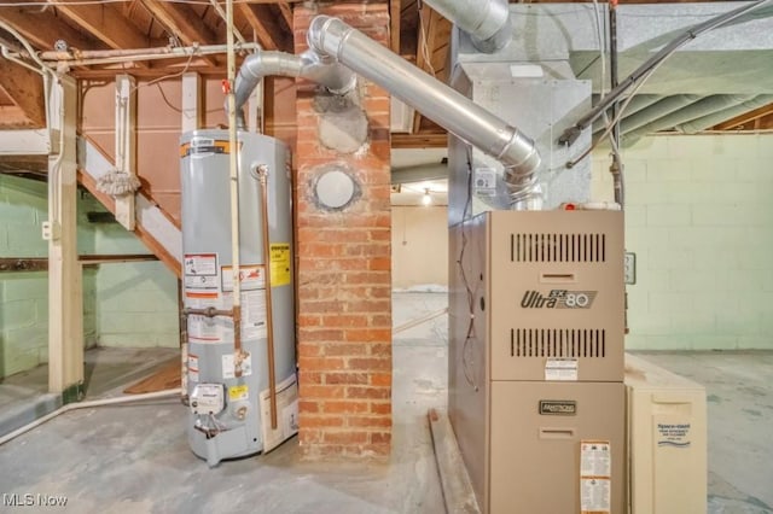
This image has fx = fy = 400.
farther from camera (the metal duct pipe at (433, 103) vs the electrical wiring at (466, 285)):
The electrical wiring
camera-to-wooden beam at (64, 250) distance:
2.36 m
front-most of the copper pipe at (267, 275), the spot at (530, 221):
The spot at (530, 221)
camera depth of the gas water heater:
1.81 m
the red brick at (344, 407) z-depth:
1.86 m
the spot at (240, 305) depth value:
1.81 m
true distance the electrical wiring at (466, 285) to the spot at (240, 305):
1.01 m
